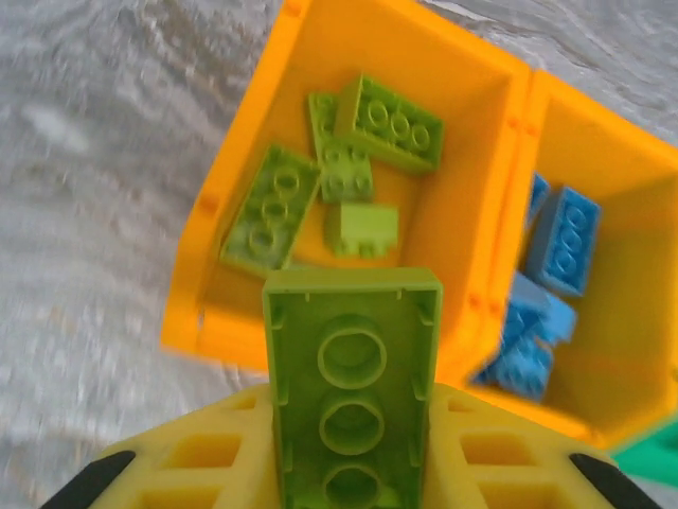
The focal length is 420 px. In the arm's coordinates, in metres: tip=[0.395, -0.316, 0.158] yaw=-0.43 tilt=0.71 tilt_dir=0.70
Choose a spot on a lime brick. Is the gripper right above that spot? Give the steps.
Lime brick: at (352, 382)
Where the gripper would land: (350, 411)
Error right in the image ~ -0.007 m
Error up in the image ~ 0.009 m
Image right, in the arm's axes = (cos(yaw), sin(yaw)) = (cos(-0.43), sin(-0.43)) = (0.909, -0.417)
Image up, in the arm's axes = (-sin(yaw), cos(yaw)) = (0.417, 0.909)
Move = error right * image right + error up * image up = -0.007 * (0.909, -0.417) + 0.009 * (0.417, 0.909) = (-0.003, 0.011) m
Goal = tip + move = (0.395, -0.316) + (-0.003, 0.011) = (0.392, -0.305) m
Distance to move = sqrt((-0.003)**2 + 0.011**2) = 0.011 m
Lined up (within 0.02 m)? 0.011 < 0.02, so yes
